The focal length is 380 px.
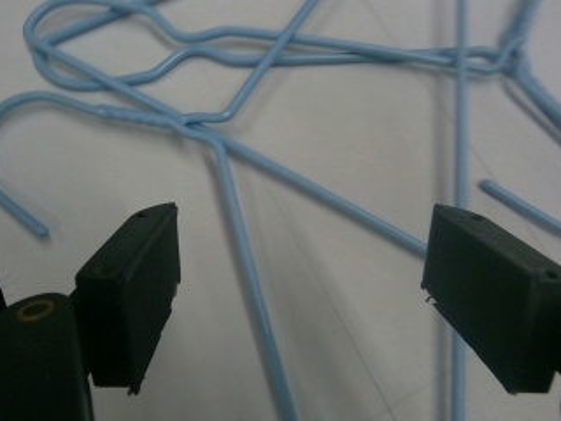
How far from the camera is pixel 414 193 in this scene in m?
0.166

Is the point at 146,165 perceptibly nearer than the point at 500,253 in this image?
No

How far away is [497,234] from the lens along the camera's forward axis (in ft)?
0.273

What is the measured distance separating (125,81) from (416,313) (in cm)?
15.8

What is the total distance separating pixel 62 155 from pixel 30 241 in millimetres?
38

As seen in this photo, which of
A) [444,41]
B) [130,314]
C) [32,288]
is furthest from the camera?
[444,41]

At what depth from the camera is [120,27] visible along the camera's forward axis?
0.580ft

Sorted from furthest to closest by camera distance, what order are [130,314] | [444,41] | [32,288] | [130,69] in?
[444,41]
[130,69]
[32,288]
[130,314]

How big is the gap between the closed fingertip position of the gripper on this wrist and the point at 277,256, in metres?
0.043

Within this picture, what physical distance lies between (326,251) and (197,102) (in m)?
0.087

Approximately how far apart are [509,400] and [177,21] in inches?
8.46

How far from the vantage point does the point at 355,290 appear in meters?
0.152

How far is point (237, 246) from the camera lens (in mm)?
153

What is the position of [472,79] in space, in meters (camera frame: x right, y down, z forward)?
(0.093, -0.063, 0.187)

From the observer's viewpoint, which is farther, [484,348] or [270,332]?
[270,332]

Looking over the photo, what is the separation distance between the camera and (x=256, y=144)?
0.166 m

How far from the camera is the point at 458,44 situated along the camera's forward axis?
0.628ft

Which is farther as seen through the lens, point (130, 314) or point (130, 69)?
point (130, 69)

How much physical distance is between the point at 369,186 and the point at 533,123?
8.9 cm

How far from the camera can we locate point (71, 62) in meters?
0.165

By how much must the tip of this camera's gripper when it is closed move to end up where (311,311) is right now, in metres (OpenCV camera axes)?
(0.007, 0.033, 0.035)

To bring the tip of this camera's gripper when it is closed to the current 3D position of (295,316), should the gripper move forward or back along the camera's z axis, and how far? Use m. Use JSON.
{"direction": "forward", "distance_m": 0.034}

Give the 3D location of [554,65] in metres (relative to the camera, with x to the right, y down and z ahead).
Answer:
(0.137, -0.072, 0.193)

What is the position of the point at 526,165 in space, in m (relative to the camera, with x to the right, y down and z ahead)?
(0.112, -0.020, 0.176)

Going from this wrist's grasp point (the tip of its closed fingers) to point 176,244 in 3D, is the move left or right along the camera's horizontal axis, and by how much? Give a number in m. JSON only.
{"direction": "left", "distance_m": 0.031}

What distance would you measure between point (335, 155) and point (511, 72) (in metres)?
0.101

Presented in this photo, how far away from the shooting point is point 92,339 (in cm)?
6.7
